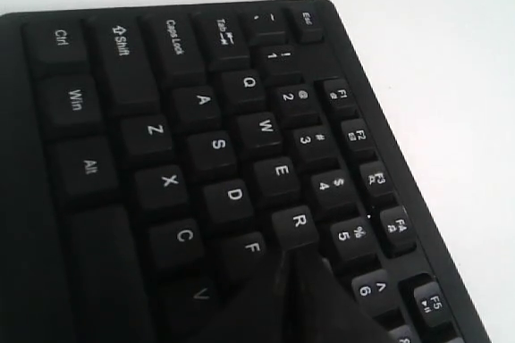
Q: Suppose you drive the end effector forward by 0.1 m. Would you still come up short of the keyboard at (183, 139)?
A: no
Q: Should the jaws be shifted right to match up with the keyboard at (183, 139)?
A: no
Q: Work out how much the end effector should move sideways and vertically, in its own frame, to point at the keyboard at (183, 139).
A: left by 0.036 m / up by 0.034 m
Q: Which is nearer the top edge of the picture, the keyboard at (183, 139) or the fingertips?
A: the keyboard at (183, 139)
